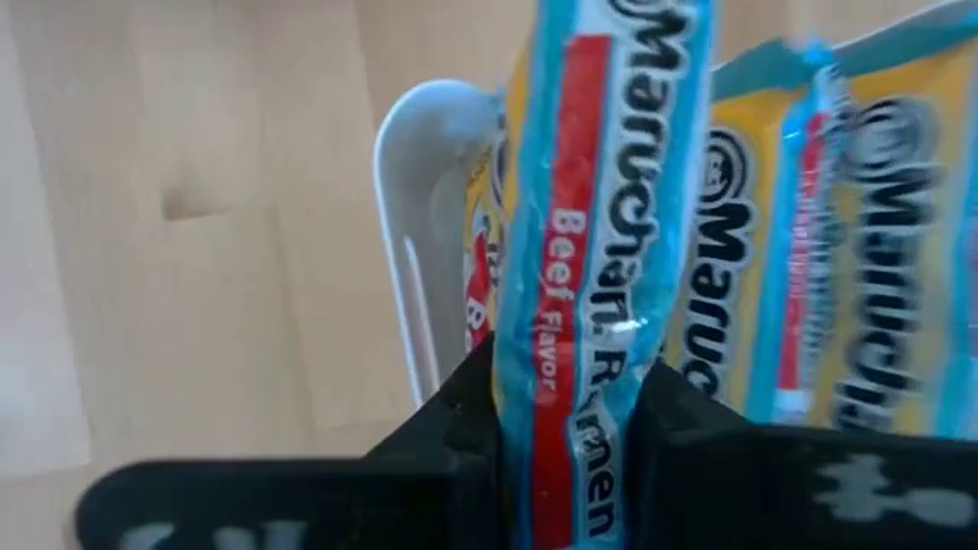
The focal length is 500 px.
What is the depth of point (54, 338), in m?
0.19
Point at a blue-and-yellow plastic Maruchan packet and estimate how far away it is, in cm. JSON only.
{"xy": [608, 155], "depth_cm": 6.7}
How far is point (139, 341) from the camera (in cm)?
19.6
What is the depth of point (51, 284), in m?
0.19
